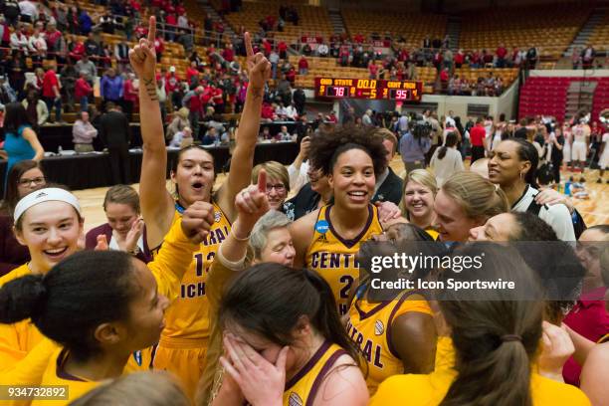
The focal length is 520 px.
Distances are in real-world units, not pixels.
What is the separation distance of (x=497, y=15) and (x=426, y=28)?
3.85 meters

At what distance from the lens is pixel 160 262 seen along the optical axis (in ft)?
6.97

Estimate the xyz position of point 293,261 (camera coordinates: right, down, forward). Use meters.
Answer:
(-0.06, 0.30, 2.64)

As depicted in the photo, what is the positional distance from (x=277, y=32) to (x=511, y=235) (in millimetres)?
25306

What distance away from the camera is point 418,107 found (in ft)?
78.4

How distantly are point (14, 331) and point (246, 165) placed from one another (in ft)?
4.83

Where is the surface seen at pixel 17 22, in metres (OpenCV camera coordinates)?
(-6.93, -4.36, 12.51)

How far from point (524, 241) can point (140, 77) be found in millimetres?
2135

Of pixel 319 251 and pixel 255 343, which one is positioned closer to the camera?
pixel 255 343

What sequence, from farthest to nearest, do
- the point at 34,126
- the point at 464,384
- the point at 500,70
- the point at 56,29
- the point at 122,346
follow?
the point at 500,70
the point at 56,29
the point at 34,126
the point at 122,346
the point at 464,384

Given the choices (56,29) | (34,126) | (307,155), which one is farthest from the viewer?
(56,29)

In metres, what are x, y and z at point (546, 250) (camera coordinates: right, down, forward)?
(0.97, 0.19, 2.07)

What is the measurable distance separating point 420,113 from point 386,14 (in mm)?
9670

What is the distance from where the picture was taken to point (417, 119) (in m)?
15.7

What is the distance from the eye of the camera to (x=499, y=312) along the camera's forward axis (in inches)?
53.2

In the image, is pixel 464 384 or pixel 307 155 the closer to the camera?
pixel 464 384

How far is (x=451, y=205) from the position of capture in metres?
2.68

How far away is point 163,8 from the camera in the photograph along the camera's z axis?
20250 mm

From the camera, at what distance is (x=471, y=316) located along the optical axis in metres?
1.36

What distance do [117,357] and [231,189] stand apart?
62.1 inches

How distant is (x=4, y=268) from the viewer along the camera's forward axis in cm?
281

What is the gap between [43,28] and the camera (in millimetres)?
13039

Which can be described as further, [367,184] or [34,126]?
[34,126]
